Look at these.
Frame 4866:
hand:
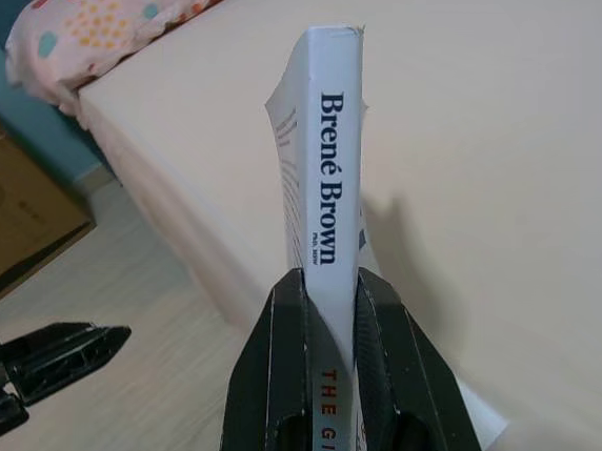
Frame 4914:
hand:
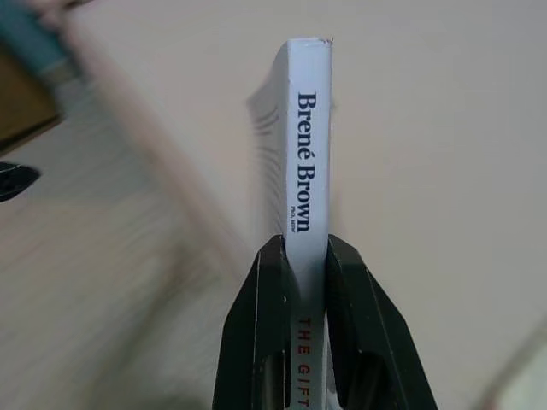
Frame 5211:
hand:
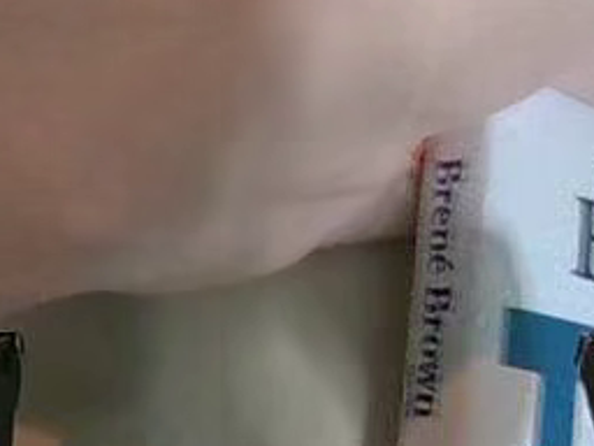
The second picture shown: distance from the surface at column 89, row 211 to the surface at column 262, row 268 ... 0.97 meters
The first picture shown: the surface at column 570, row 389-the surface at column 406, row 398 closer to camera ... the surface at column 406, row 398
